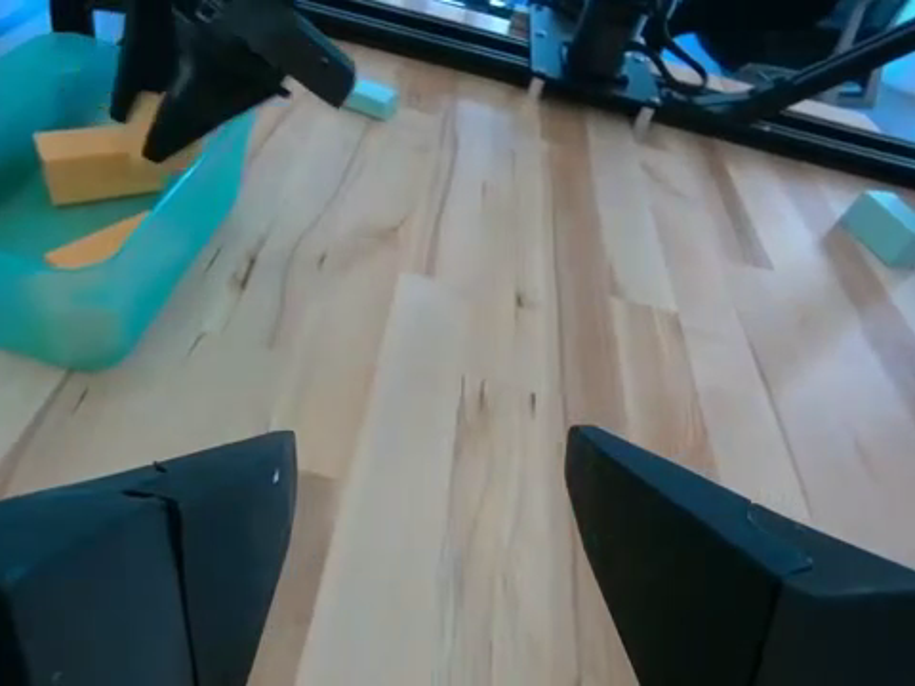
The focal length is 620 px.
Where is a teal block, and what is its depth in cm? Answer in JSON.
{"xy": [900, 237], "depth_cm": 47.2}
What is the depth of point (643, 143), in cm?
55.5
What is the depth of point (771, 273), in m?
0.441
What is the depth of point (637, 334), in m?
0.364
